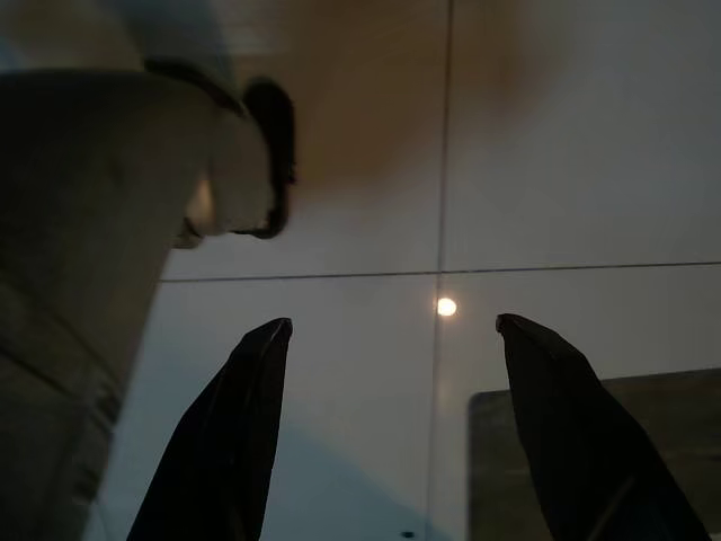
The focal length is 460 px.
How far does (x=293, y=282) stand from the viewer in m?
0.634

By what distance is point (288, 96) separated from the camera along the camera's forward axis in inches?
22.33

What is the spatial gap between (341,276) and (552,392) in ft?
1.836

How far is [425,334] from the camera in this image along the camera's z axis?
667 mm

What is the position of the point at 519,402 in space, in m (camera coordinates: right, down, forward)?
(0.035, 0.031, 0.100)

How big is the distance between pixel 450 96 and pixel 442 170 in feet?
0.306

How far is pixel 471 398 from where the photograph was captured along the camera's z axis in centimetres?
70.4

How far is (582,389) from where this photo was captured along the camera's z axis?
0.259ft

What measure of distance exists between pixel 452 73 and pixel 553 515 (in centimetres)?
57.3

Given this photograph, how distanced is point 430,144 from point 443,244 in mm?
135

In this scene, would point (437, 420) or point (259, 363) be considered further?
point (437, 420)

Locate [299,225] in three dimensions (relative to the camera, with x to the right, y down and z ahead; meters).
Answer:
(-0.082, -0.051, 0.615)

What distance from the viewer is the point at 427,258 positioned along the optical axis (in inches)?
25.00

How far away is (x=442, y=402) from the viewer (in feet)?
2.321

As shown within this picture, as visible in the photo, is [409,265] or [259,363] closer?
[259,363]

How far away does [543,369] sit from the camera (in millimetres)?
92

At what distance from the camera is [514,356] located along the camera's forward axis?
10.7cm

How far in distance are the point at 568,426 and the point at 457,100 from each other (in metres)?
0.563

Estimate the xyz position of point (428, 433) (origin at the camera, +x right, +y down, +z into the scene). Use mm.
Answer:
(110, 272, 731)

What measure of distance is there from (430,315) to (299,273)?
0.650 ft
